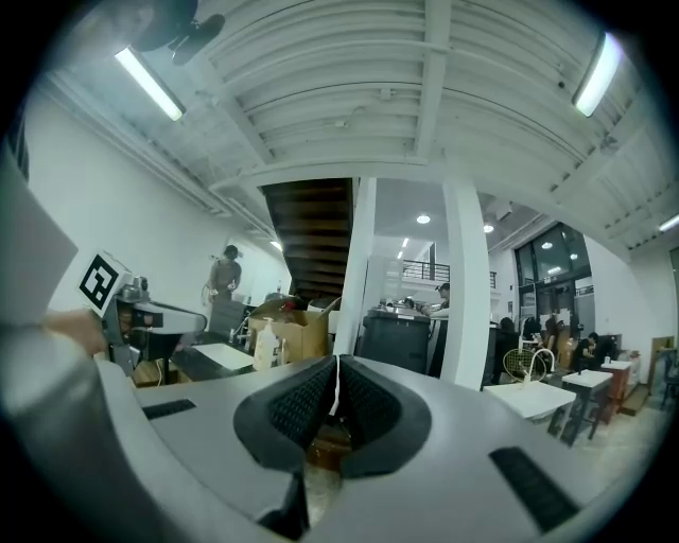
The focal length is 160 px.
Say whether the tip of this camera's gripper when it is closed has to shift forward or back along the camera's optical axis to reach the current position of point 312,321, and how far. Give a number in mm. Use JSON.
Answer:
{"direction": "forward", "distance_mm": 1042}

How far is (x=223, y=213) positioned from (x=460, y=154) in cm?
362.8

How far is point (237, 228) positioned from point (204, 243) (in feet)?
2.771

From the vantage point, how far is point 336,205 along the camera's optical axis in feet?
6.884

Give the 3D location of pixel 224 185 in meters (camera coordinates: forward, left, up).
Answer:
(1.789, 1.632, 1.220)

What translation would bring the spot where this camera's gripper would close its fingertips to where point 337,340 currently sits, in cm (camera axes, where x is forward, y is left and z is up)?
(110.0, 1.5, -49.6)

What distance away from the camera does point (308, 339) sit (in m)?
1.061

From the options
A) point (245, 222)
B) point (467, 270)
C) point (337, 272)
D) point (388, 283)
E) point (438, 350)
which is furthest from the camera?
point (245, 222)

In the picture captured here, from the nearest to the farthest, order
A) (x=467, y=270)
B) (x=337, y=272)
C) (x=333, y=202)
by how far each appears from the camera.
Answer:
(x=467, y=270) < (x=333, y=202) < (x=337, y=272)

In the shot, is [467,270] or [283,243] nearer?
[467,270]

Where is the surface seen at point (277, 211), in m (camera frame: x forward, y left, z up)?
(2.316, 0.989, 0.944)

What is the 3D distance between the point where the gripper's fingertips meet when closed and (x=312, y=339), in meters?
1.143

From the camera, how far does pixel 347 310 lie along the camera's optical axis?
1.259 m

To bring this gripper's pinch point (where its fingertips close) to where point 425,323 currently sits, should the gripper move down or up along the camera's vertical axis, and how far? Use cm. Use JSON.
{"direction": "down", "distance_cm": 38.3}

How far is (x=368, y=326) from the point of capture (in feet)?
4.348

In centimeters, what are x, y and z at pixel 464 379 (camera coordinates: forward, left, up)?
(75.6, -79.2, -69.0)

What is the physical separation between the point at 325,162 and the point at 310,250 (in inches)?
59.16

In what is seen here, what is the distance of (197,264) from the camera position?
7.503 ft

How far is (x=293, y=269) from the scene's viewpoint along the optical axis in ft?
9.813

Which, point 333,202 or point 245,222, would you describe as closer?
point 333,202

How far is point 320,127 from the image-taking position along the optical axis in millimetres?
1275

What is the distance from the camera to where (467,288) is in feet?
2.978

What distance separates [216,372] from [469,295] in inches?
63.31

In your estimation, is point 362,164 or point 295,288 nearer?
point 362,164

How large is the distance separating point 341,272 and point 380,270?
672mm

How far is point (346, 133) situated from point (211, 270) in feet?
7.803

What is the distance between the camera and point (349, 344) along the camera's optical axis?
1.300m
